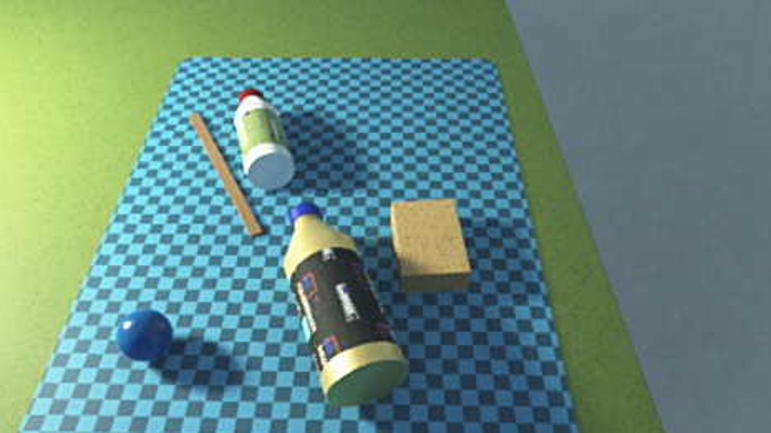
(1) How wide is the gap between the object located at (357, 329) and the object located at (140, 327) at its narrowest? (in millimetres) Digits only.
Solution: 101
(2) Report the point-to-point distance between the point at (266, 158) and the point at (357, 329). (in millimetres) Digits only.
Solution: 232
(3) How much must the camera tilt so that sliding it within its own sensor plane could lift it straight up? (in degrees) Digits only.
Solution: 46
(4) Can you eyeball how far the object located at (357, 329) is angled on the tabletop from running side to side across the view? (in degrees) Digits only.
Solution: 70
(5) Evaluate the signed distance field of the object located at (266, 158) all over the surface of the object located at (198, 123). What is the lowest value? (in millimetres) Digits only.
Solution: 15
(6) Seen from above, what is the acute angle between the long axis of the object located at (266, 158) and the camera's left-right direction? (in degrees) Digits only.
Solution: 73
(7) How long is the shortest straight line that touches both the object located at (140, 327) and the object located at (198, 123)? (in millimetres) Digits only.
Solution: 117
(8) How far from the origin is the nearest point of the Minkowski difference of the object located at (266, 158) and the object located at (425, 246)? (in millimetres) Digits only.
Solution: 112
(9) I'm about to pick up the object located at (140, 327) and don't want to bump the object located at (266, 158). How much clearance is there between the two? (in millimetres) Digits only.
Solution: 171
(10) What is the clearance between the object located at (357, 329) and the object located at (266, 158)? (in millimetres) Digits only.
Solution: 75
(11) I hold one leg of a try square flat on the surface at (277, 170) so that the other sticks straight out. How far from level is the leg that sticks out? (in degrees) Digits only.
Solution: 0
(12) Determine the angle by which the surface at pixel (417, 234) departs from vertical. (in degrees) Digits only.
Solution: 90
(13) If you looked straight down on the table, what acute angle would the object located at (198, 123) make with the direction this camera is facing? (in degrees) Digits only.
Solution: 30
